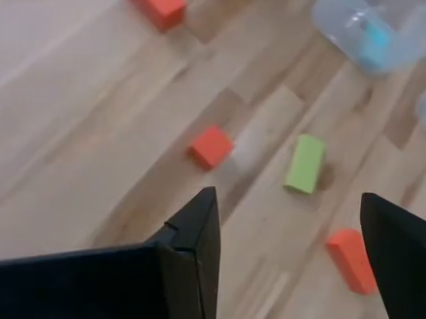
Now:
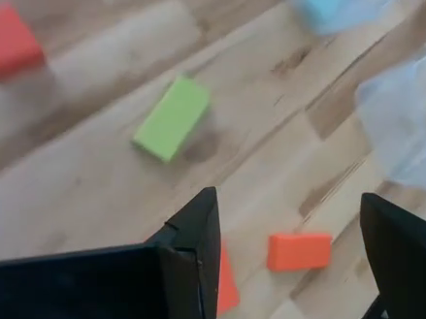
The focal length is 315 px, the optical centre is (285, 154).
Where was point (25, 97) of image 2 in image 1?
[223, 175]
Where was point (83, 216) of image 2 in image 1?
[271, 242]
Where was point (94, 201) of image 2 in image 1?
[274, 231]
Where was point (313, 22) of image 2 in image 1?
[372, 69]
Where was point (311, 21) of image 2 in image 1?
[369, 69]
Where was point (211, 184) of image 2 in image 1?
[337, 203]
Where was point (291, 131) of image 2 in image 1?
[378, 151]
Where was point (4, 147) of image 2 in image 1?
[221, 209]
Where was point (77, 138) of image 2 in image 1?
[254, 193]
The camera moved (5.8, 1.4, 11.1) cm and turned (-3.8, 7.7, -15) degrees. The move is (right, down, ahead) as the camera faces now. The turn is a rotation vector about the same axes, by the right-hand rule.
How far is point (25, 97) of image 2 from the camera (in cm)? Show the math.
Same point in image 1: (223, 175)
Lens distortion: small
With the camera's turn undone = (223, 175) rotated by (3.8, -7.7, 15) degrees = (177, 132)
Shift in x = 177 − 25 = 152 px
Pixels from centre = 177 − 285 = -108 px
Depth = (focal length × move right − pixels from centre × move ahead) ÷ shift = (315 × 5.8 − (-108) × 11.1) ÷ 152 = (1827 − (-1198.8)) ÷ 152 = 3025.8 ÷ 152 = 19.9 cm
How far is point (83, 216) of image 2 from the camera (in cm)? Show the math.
Same point in image 1: (271, 242)
Lens distortion: small
With the camera's turn undone = (271, 242) rotated by (3.8, -7.7, 15) degrees = (209, 209)
Shift in x = 209 − 83 = 126 px
Pixels from centre = 209 − 285 = -76 px
Depth = (focal length × move right − pixels from centre × move ahead) ÷ shift = (315 × 5.8 − (-76) × 11.1) ÷ 126 = (1827 − (-843.6)) ÷ 126 = 2670.6 ÷ 126 = 21.2 cm
